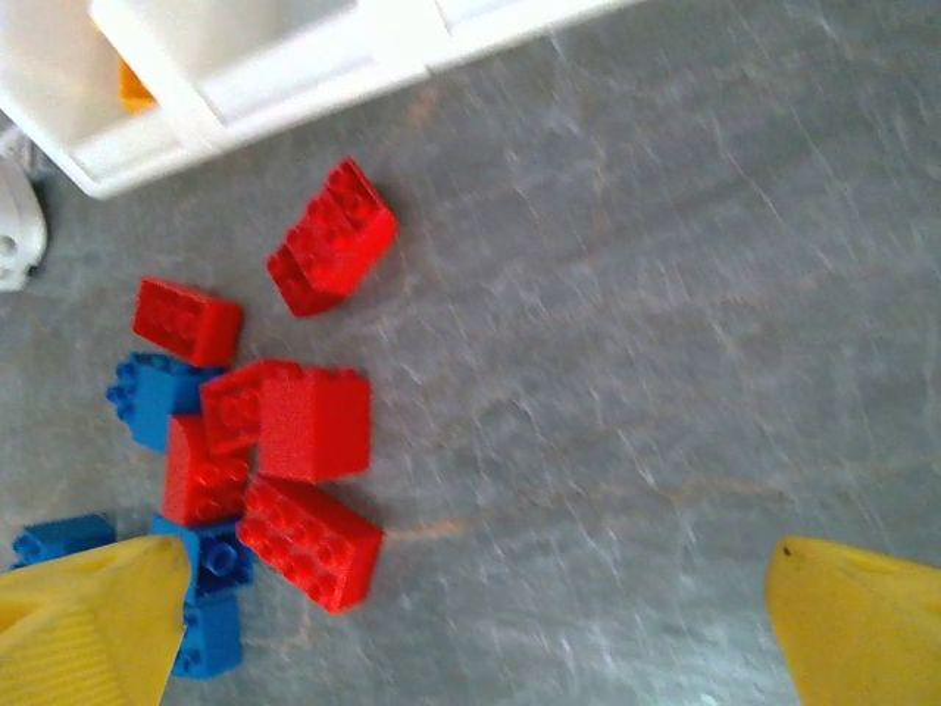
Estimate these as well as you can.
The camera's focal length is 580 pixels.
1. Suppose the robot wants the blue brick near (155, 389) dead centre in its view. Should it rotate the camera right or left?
left
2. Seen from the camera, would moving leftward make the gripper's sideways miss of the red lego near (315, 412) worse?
no
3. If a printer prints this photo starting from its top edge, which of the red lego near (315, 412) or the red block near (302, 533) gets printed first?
the red lego
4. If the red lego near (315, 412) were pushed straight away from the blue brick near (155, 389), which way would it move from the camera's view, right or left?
right
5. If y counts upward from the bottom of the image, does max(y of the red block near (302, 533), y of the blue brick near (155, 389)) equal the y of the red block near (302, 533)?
no
